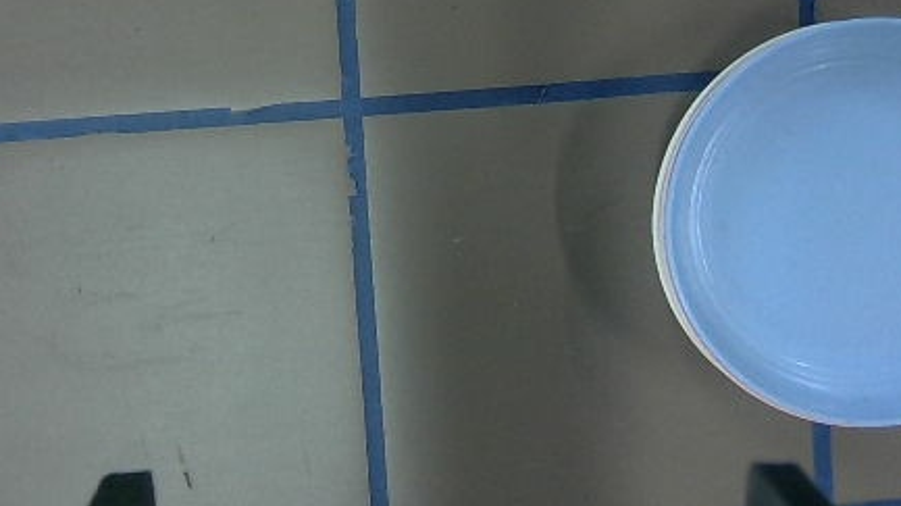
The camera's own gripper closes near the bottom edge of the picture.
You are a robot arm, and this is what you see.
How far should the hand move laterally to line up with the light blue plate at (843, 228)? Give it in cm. Maybe 23.7 cm right.
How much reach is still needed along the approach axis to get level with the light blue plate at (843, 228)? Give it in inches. Roughly 13.6 in.
